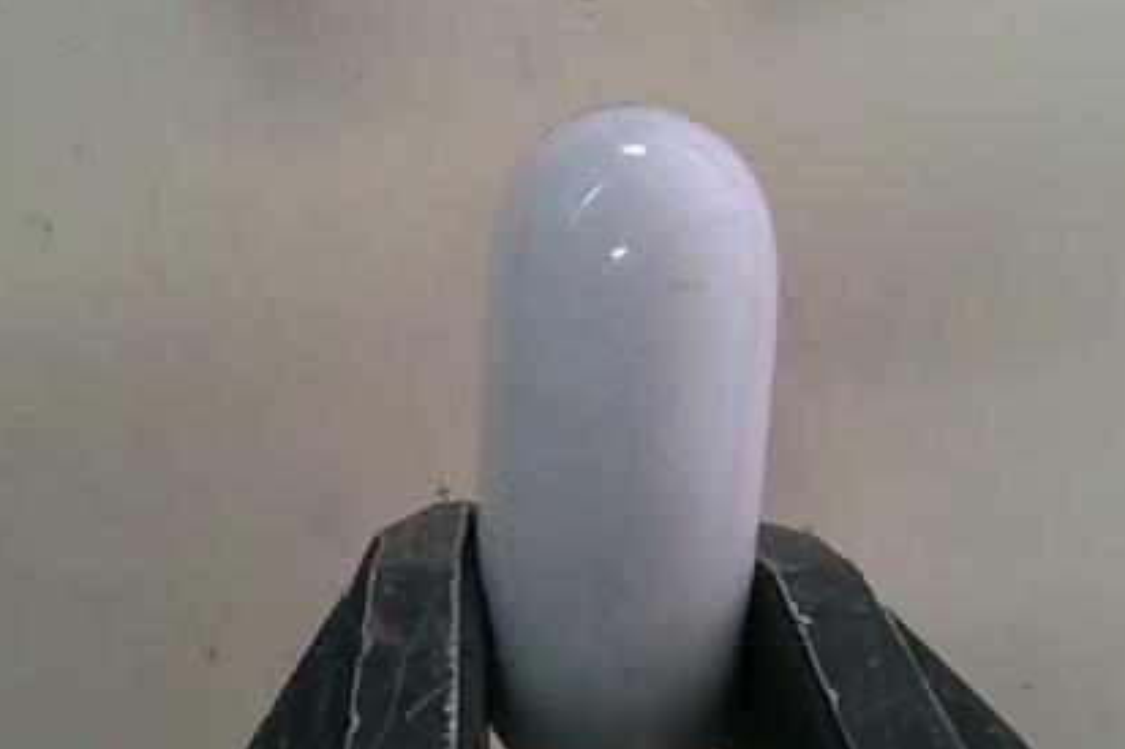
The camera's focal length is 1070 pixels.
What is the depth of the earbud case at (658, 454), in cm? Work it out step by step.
Physical size ≈ 2.1 cm
Opposite edges: (483, 446), (764, 460)
Apparent size = √((764 − 483)² + (460 − 446)²) = 281 px
Distance = focal length × physical size ÷ apparent size = 1070 × 2.1 ÷ 281 = 8.0 cm
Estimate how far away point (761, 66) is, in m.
0.153
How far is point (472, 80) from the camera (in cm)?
15.1
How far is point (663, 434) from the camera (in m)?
0.073
